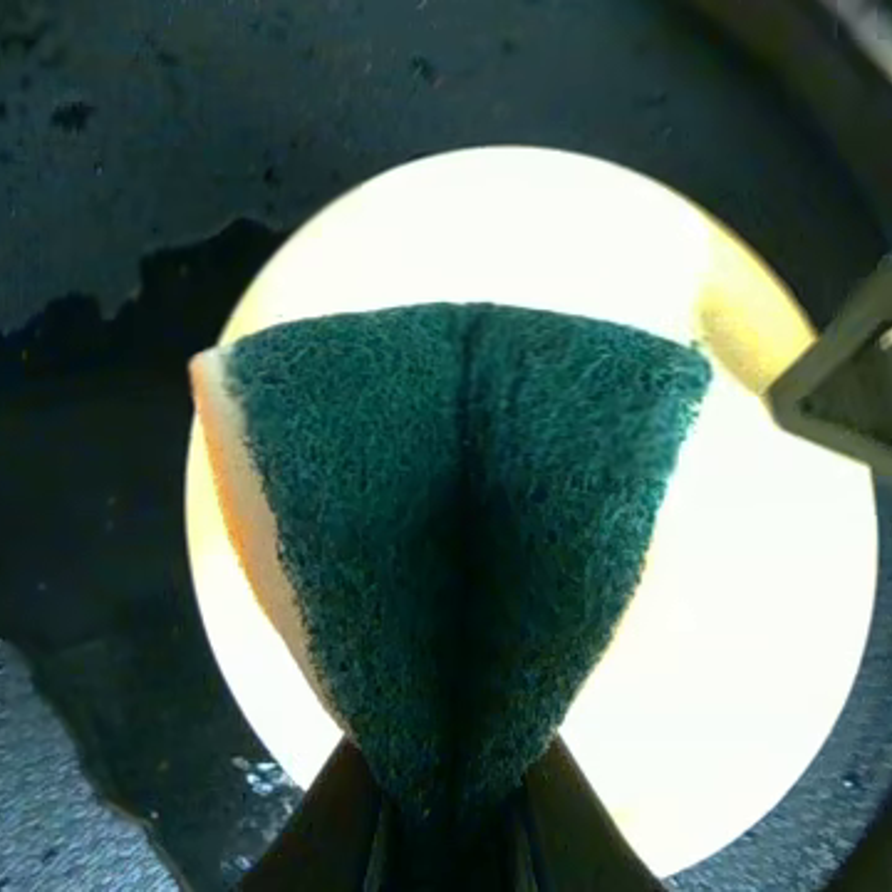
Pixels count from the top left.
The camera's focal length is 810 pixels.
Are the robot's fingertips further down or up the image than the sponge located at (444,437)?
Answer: Down
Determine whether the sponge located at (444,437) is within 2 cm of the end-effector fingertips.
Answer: No
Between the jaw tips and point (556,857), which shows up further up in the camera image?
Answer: The jaw tips
